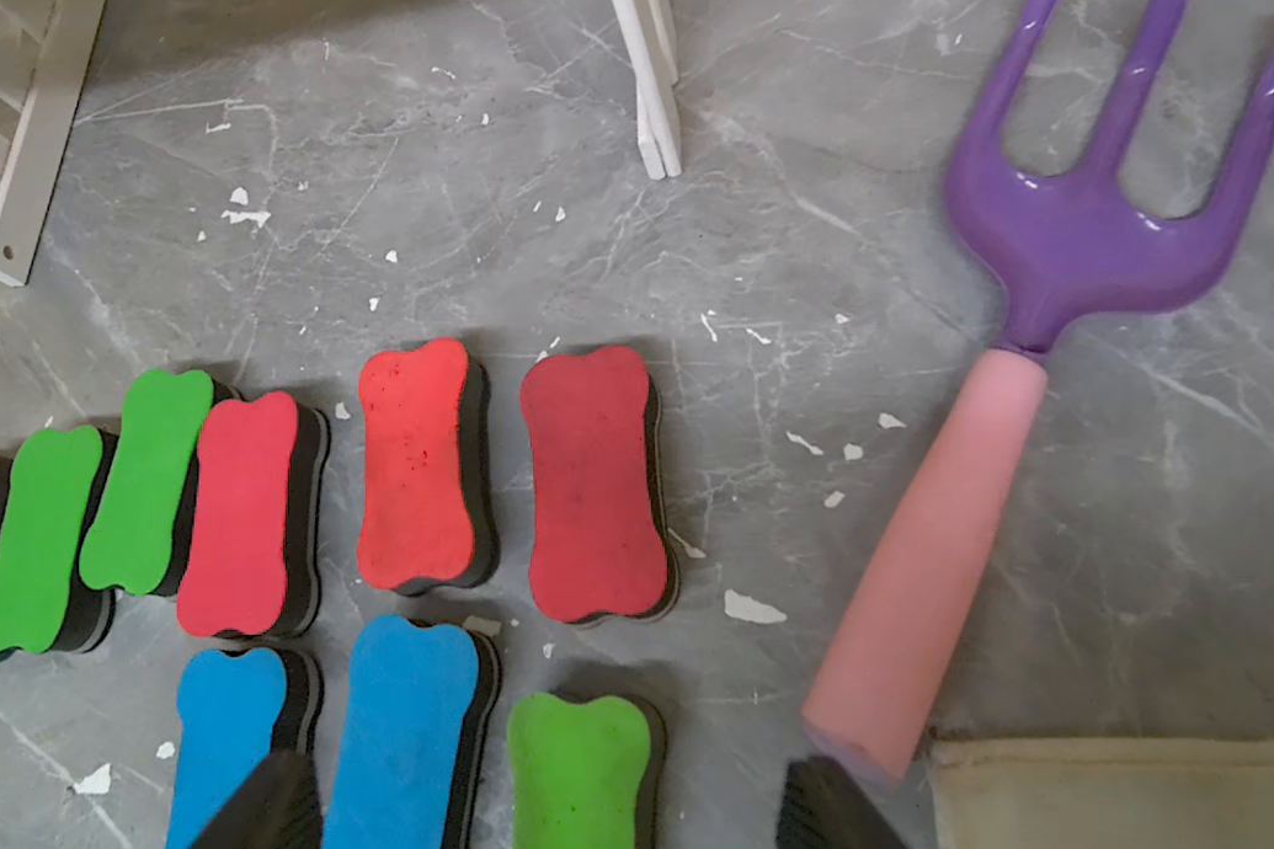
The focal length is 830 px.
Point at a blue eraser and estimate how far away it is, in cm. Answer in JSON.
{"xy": [421, 668], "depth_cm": 23.0}
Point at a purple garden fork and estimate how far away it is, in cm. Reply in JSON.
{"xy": [1077, 252], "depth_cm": 22.2}
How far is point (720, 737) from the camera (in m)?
0.217
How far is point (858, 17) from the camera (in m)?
0.280
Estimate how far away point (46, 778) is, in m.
0.273
